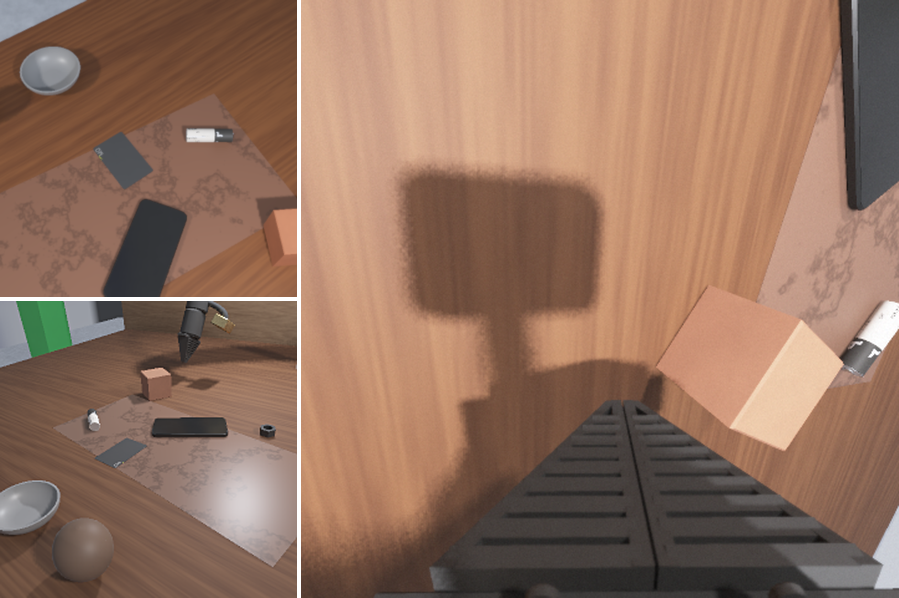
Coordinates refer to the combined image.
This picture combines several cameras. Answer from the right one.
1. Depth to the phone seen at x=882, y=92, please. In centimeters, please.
Around 19.2 centimeters
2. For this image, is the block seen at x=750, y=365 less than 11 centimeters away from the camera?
No
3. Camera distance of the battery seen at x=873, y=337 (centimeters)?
Around 28.1 centimeters
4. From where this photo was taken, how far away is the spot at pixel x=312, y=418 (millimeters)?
Around 119 millimeters
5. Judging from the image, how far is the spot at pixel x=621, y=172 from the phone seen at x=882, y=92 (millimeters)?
Around 180 millimeters
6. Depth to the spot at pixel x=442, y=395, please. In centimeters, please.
Around 13.9 centimeters
